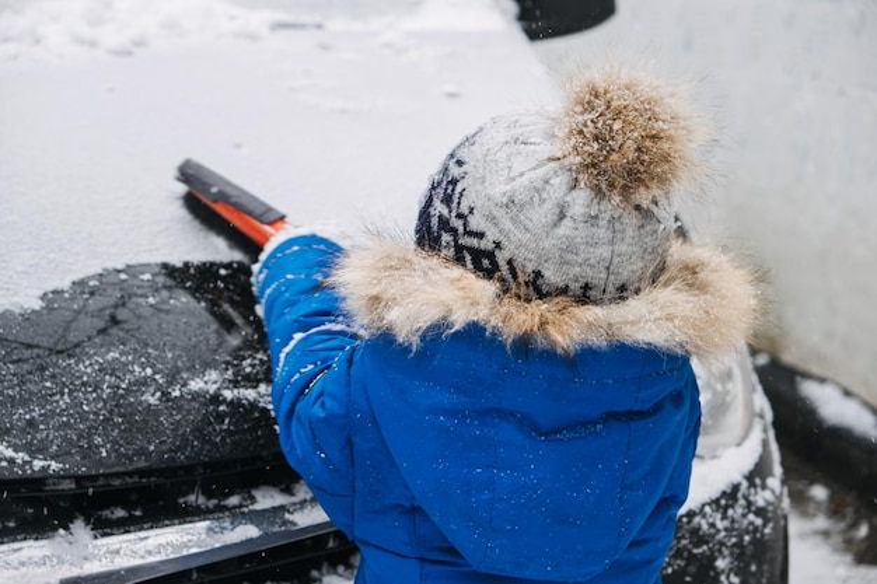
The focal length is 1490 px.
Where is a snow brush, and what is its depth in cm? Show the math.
Position in the image: (231, 203)
Edge pixels: (178, 167), (275, 233)
Size in pixels = √((275 − 178)² + (233 − 167)²) = 117 px
Actual size ≈ 12.5 cm
Distance = focal length × actual size ÷ size in pixels = 1490 × 12.5 ÷ 117 = 159.2 cm
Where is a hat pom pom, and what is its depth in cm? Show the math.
Position in the image: (628, 136)
Edge pixels: (570, 86), (678, 182)
Size in pixels = √((678 − 570)² + (182 − 86)²) = 144 px
Actual size ≈ 10.5 cm
Distance = focal length × actual size ÷ size in pixels = 1490 × 10.5 ÷ 144 = 108.6 cm
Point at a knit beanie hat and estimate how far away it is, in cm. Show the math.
Position in the image: (566, 191)
Edge pixels: (426, 249), (695, 135)
Size in pixels = √((695 − 426)² + (249 − 135)²) = 292 px
Actual size ≈ 21.3 cm
Distance = focal length × actual size ÷ size in pixels = 1490 × 21.3 ÷ 292 = 108.7 cm
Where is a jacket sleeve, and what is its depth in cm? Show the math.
Position in the image: (310, 367)
Edge pixels: (290, 238), (343, 530)
Size in pixels = √((343 − 290)² + (530 − 238)²) = 297 px
Actual size ≈ 25.4 cm
Distance = focal length × actual size ÷ size in pixels = 1490 × 25.4 ÷ 297 = 127.4 cm
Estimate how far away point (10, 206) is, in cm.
153.6
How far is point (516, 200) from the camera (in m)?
1.066
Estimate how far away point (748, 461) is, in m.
1.626
